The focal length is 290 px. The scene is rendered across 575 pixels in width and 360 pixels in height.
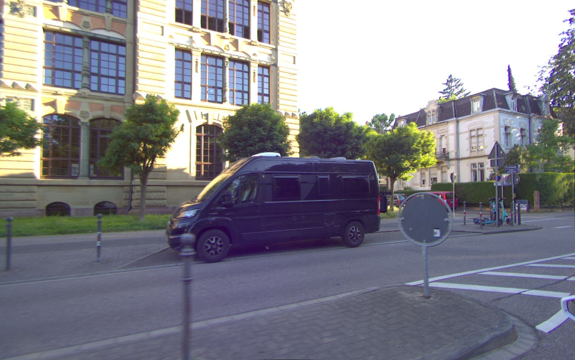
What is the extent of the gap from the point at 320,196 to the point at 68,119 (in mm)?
16420

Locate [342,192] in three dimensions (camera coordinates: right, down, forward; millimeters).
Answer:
(1481, 282, 8318)

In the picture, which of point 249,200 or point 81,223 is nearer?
point 249,200

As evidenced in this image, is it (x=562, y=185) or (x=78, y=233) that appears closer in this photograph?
(x=78, y=233)

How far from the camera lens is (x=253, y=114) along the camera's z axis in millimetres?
14262

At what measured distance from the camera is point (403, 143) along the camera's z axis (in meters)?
17.7

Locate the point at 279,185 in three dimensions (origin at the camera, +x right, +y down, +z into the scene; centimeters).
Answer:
(-32, 10, 949)

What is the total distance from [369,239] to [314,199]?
2.59 m

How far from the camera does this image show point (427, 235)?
3.85 m

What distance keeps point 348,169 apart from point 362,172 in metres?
0.50

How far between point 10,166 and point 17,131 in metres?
6.16

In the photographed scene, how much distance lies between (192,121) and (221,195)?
13.3m

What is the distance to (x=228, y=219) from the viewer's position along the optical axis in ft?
22.5

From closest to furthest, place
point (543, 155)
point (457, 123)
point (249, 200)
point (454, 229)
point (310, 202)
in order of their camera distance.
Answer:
point (249, 200), point (310, 202), point (454, 229), point (543, 155), point (457, 123)

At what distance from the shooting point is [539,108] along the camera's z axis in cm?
3671

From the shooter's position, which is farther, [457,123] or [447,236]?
[457,123]

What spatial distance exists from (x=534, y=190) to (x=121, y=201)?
31.0 m

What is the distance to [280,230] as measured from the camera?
752 cm

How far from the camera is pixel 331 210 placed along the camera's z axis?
8.23 m

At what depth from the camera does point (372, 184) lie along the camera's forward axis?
8845 millimetres

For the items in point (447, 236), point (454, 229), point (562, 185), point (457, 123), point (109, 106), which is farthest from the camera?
point (457, 123)

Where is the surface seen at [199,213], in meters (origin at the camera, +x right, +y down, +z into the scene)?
(-2.04, 0.67, 6.69)

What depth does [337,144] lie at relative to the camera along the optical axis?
15.8m
